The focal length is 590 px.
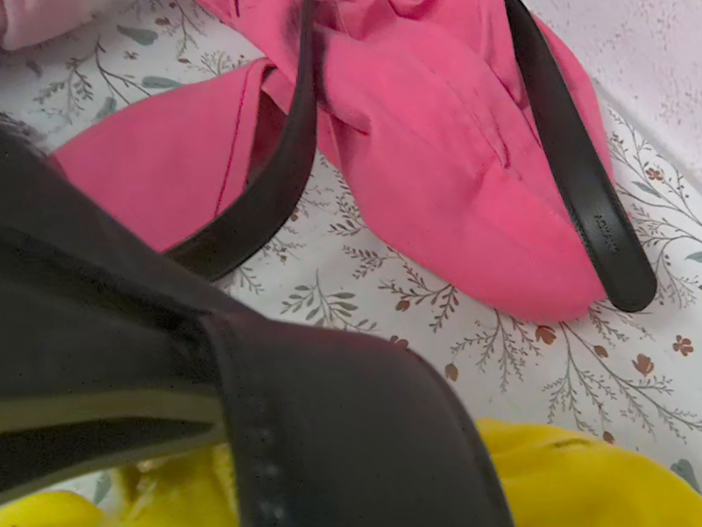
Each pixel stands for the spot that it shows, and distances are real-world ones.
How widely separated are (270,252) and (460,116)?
158 mm

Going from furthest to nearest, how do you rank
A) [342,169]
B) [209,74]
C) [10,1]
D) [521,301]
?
[209,74] > [10,1] > [342,169] > [521,301]

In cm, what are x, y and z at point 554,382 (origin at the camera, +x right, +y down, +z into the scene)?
(13.8, 7.5, 37.8)

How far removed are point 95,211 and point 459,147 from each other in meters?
0.331

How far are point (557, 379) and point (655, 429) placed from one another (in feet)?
0.240

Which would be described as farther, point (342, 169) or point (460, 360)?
point (342, 169)

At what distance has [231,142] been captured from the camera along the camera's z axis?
1.457 ft

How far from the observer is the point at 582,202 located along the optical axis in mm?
378

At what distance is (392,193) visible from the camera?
0.403 metres

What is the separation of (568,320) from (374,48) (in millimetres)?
237

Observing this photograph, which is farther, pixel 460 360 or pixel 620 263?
pixel 460 360

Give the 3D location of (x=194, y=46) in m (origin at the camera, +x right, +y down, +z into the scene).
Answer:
(-0.121, -0.170, 0.559)

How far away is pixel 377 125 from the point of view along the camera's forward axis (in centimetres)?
40.5

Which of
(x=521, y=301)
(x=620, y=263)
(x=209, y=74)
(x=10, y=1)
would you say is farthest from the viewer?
(x=209, y=74)

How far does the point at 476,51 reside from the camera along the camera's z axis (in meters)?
0.481

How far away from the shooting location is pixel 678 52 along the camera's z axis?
506 mm

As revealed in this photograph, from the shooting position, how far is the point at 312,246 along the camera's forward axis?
441 millimetres

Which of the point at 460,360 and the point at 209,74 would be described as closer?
the point at 460,360

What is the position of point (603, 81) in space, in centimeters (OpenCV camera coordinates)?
(27.2, -18.7, 59.5)

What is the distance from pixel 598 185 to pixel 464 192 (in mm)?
91

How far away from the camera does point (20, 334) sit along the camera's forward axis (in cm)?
8.4

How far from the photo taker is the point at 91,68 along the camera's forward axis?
0.534m

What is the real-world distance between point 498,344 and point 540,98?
18.8 cm
